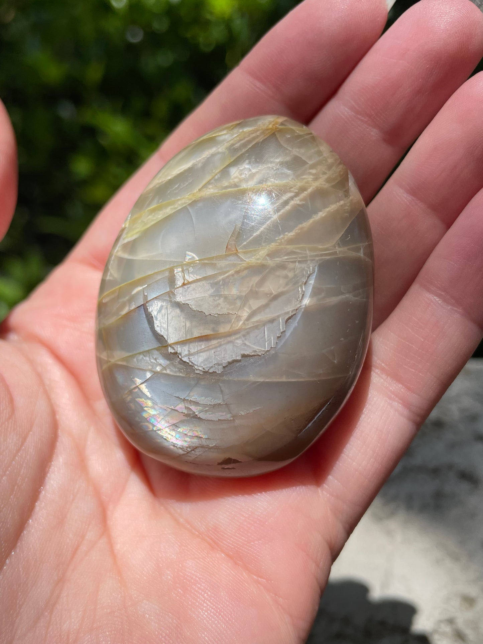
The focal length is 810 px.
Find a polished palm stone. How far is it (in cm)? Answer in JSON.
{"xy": [236, 302], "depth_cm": 15.6}
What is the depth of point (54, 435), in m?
0.17
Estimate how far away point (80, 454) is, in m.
0.17
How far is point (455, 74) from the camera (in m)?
0.18
